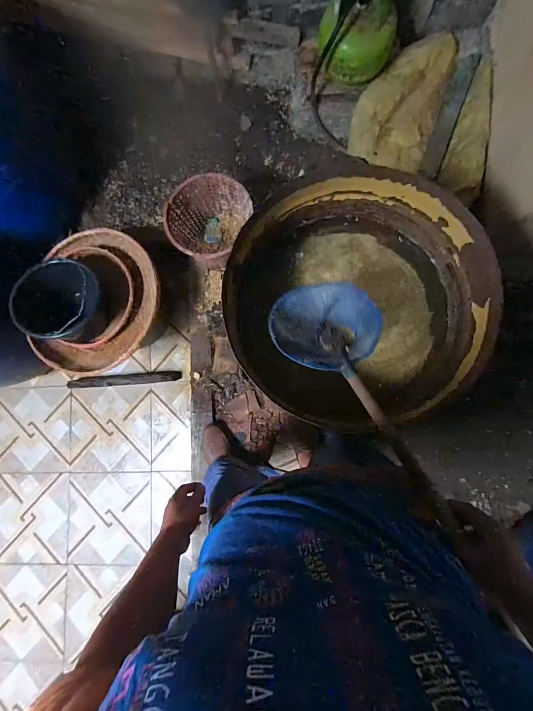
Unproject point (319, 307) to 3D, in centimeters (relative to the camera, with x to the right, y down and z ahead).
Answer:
(11.8, -10.7, 73.7)

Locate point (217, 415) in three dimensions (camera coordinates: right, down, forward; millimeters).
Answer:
(-200, 243, 1336)

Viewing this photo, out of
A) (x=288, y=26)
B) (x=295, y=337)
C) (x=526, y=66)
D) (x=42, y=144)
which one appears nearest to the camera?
(x=295, y=337)

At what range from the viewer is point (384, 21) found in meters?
1.088

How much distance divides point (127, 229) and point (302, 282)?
0.916 meters

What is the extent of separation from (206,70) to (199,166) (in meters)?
0.351

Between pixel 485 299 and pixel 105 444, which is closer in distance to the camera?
pixel 485 299

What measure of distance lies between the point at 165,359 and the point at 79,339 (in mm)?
356

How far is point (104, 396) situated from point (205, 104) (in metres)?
1.357

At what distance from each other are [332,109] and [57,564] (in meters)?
2.251

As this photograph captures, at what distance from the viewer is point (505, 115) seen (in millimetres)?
1125

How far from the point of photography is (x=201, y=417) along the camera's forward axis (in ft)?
4.382

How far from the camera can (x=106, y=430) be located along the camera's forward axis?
154.4 centimetres

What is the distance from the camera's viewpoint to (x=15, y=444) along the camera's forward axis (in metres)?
1.559

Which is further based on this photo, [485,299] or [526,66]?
[526,66]

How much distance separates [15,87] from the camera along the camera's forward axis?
4.270ft

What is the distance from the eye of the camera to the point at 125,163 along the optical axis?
1474 millimetres

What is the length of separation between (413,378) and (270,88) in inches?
53.17

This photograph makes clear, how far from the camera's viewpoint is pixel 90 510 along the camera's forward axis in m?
1.516

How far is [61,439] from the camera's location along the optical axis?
156.5cm

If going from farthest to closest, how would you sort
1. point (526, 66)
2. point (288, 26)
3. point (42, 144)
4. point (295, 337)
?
point (42, 144) > point (288, 26) > point (526, 66) > point (295, 337)

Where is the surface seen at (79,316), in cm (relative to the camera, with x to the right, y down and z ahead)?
(-60.6, -12.7, 106.9)
